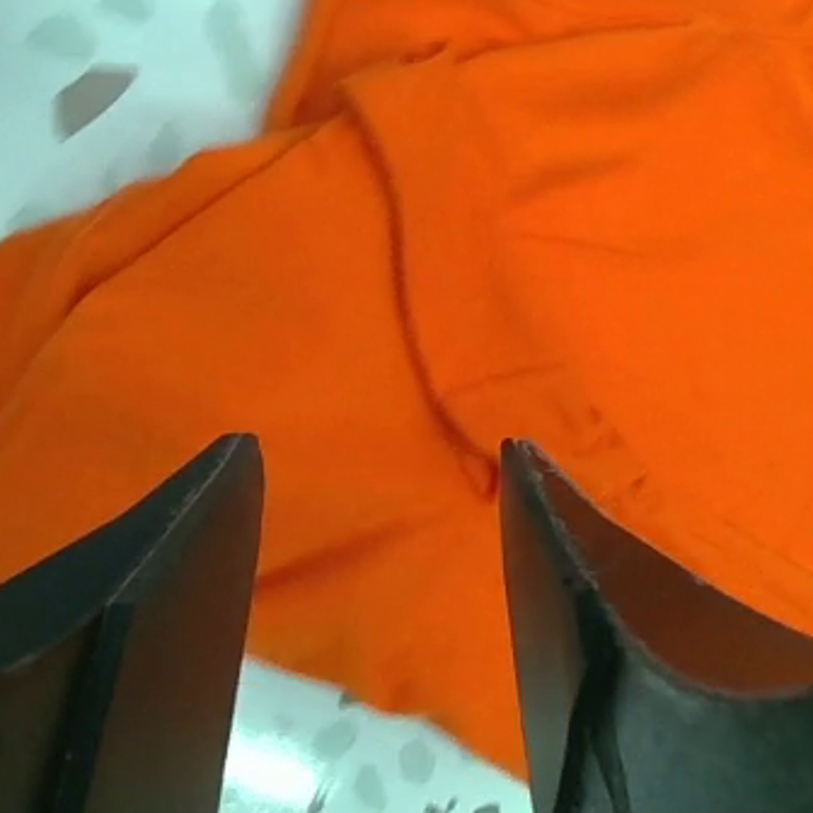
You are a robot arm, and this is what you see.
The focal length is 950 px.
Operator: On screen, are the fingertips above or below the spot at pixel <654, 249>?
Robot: below
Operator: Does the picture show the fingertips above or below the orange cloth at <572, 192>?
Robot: below
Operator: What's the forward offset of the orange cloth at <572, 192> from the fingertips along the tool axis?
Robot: about 17 cm
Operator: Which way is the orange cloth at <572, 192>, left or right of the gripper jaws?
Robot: right
